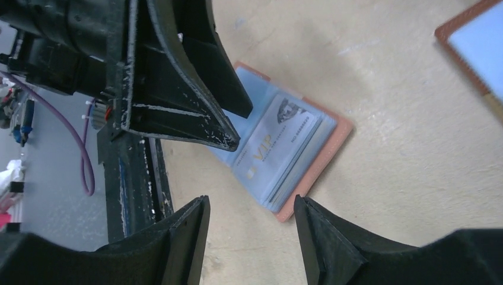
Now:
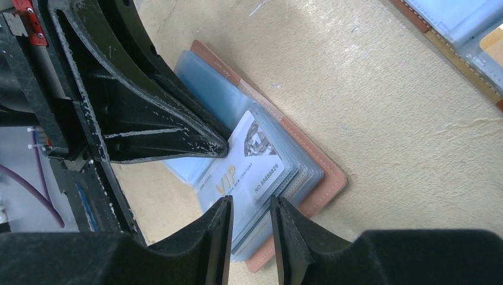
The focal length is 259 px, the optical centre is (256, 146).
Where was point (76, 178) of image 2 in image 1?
[121, 153]
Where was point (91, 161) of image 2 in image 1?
[143, 141]
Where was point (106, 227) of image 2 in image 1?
[136, 204]
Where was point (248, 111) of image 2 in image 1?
moved
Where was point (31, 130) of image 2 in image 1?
[89, 103]
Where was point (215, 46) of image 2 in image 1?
[300, 70]
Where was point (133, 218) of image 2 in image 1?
[166, 201]
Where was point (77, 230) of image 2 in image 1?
[103, 201]
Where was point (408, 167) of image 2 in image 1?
[452, 193]
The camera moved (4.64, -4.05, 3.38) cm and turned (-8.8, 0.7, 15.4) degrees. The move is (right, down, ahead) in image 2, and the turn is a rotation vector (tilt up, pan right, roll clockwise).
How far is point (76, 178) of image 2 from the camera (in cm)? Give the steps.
Same point in image 1: (121, 153)
Lens distortion: small
With the camera's turn undone = (121, 153) rotated by (8.8, -0.7, -15.4) degrees = (119, 150)
Parallax in x = 119 − 76 = 43 px
Pixels from centre = 119 − 256 = -137 px
Depth = (focal length × move right − pixels from centre × move ahead) ÷ parallax = (259 × 4.64 − (-137) × 3.38) ÷ 43 = (1201.76 − (-463.06)) ÷ 43 = 1664.82 ÷ 43 = 38.7 cm
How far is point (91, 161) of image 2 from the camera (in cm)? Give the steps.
Same point in image 1: (143, 141)
Lens distortion: small
With the camera's turn undone = (143, 141) rotated by (8.8, -0.7, -15.4) degrees = (136, 132)
Parallax in x = 136 − 91 = 45 px
Pixels from centre = 136 − 256 = -120 px
Depth = (focal length × move right − pixels from centre × move ahead) ÷ parallax = (259 × 4.64 − (-120) × 3.38) ÷ 45 = (1201.76 − (-405.6)) ÷ 45 = 1607.36 ÷ 45 = 35.7 cm
